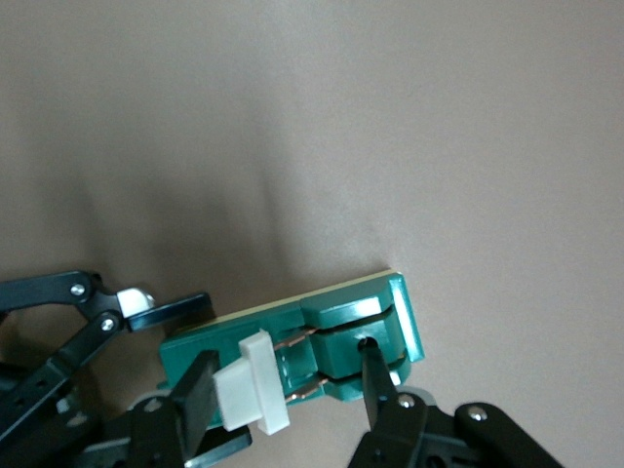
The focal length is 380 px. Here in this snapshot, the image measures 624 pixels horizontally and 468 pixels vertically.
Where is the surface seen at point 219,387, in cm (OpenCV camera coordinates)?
(-3.7, 5.9, 14.6)

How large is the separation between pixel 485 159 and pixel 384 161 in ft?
0.188

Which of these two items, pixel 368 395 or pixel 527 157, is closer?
pixel 368 395

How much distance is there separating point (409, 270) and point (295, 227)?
0.220ft

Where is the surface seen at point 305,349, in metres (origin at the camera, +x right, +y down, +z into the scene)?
(-0.004, 0.052, 0.170)

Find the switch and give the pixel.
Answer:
[341, 332]

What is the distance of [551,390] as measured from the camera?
8.45 inches

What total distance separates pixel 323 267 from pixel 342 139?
0.229 ft

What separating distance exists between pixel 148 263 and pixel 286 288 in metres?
0.074

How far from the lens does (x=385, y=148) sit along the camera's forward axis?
0.206m

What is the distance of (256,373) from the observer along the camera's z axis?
14.9 cm

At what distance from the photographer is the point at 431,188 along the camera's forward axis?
0.683 feet

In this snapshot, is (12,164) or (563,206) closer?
(12,164)

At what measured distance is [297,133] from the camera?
0.203 m

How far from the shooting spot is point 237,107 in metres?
0.200

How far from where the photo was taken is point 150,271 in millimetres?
198

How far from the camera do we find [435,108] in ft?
0.681

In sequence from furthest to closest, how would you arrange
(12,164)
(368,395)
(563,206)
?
(563,206) → (12,164) → (368,395)
